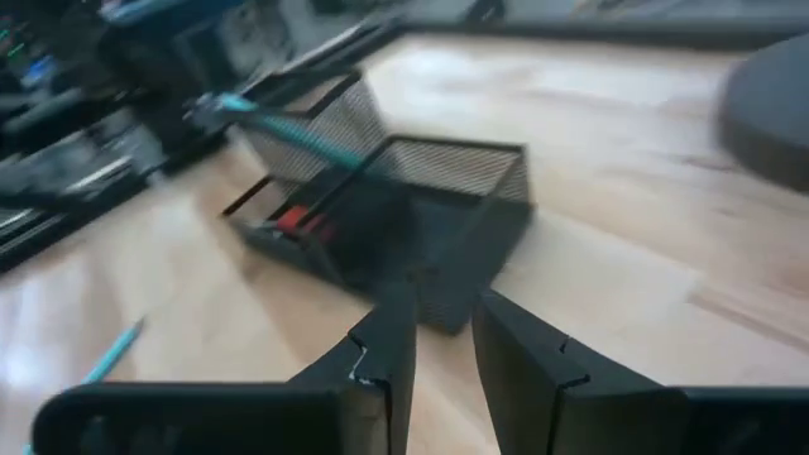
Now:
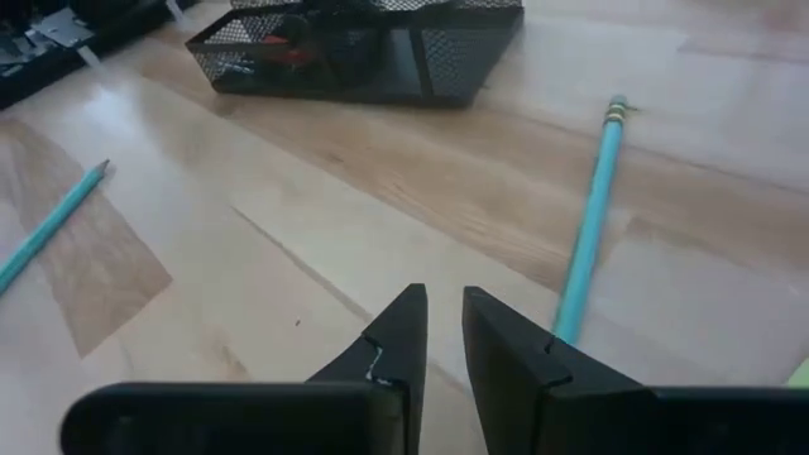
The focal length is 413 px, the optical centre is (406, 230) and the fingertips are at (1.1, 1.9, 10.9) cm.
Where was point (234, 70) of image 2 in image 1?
[262, 234]
